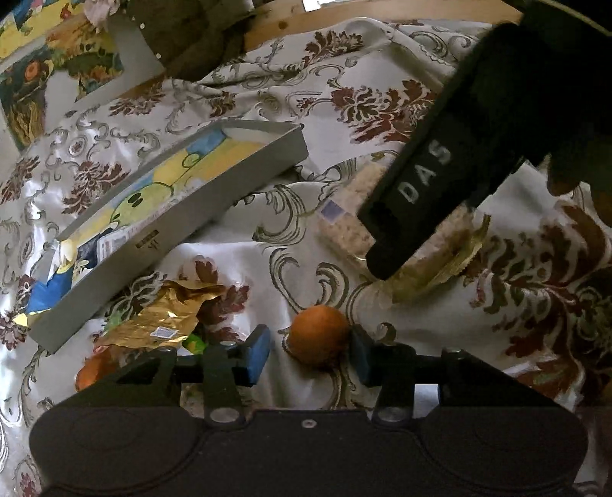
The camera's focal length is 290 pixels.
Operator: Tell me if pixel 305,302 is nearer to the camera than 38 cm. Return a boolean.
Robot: true
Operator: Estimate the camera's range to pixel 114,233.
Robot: 29.4 cm
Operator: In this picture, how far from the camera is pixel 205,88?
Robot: 60.2 cm
